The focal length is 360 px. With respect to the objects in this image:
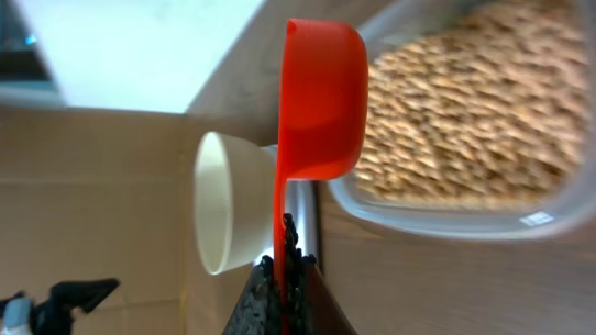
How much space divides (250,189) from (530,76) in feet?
0.865

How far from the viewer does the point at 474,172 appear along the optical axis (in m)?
0.171

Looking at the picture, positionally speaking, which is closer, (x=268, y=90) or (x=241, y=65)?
(x=268, y=90)

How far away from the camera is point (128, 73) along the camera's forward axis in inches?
31.90

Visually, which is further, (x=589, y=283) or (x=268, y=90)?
(x=268, y=90)

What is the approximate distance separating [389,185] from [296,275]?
0.145m

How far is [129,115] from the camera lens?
43.54 inches

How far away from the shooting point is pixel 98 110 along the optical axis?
1067 millimetres

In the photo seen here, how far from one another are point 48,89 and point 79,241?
1.476ft

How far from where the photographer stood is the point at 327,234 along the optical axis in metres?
0.384

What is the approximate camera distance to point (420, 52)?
20.4cm

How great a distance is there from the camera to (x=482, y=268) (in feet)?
0.745

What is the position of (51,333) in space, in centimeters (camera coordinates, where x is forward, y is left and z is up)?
(44.1, 32.0, -21.6)

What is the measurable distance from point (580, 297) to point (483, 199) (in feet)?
0.242

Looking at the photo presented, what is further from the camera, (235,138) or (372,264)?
(235,138)

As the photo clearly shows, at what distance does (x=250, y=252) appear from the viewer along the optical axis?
378 mm

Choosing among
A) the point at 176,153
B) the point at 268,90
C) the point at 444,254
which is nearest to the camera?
the point at 444,254

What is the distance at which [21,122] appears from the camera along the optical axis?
97.3cm

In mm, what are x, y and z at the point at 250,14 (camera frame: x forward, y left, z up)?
(587, 80, 255)

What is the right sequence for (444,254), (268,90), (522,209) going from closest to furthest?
1. (522,209)
2. (444,254)
3. (268,90)

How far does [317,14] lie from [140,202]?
0.916 m

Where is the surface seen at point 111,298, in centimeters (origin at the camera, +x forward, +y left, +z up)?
(104.1, 56.3, -39.5)
